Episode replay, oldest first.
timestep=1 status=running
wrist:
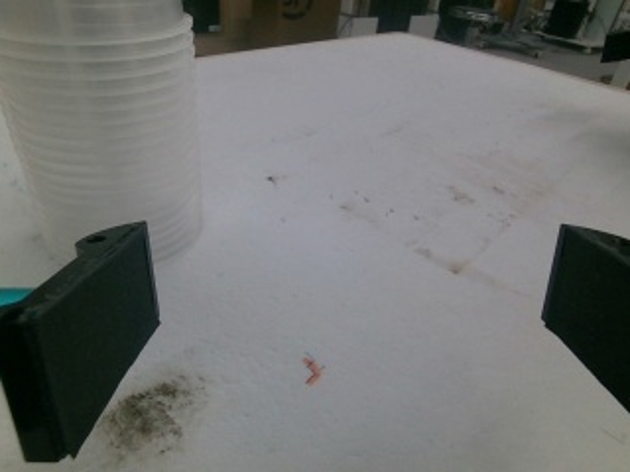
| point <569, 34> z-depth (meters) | 3.915 |
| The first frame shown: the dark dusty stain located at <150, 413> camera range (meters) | 0.134 |
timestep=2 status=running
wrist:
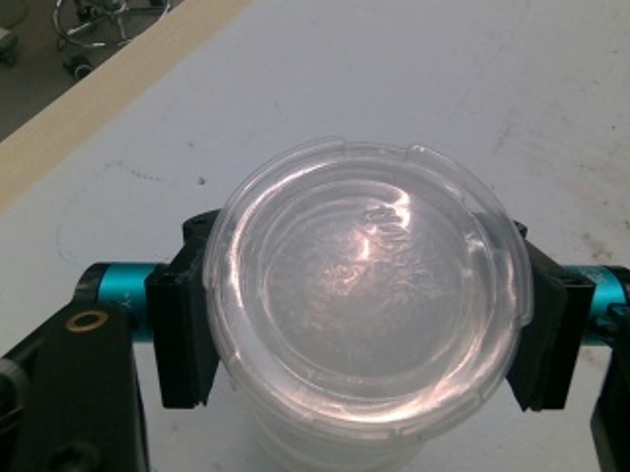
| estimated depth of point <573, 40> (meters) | 0.353 |
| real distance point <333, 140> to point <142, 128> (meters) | 0.140 |
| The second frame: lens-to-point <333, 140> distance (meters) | 0.306 |
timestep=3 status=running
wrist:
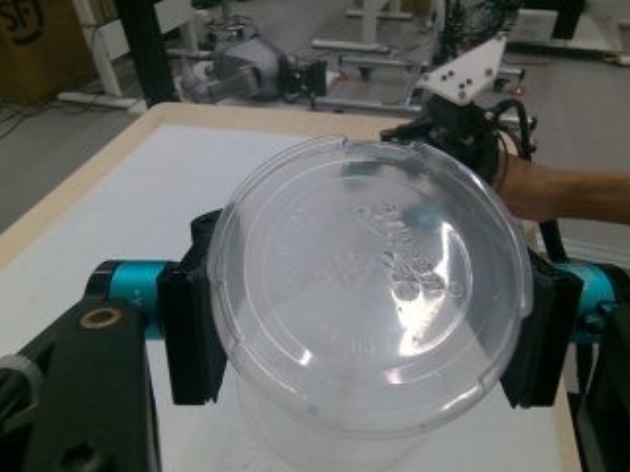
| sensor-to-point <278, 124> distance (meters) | 0.658 |
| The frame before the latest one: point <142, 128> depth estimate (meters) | 0.311 |
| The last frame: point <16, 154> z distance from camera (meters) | 1.822 |
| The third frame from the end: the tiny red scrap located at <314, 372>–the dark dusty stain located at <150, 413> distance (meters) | 0.055 |
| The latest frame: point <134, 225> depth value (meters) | 0.470 |
